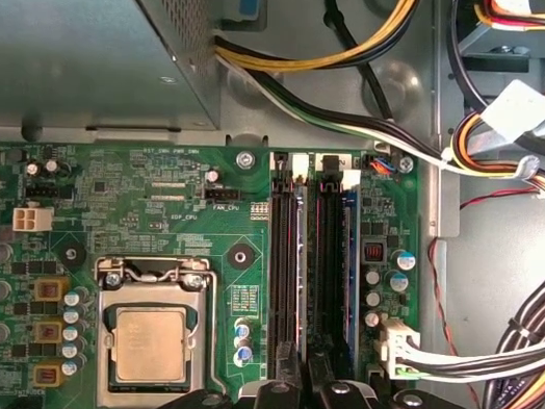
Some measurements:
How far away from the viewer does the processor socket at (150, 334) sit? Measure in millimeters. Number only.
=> 179
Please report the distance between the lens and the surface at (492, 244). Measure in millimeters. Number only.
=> 203
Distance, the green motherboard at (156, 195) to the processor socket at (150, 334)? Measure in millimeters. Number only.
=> 61
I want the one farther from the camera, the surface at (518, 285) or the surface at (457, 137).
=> surface at (518, 285)
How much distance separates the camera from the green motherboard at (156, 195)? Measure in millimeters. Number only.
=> 186
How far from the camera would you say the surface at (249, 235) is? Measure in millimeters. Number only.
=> 186
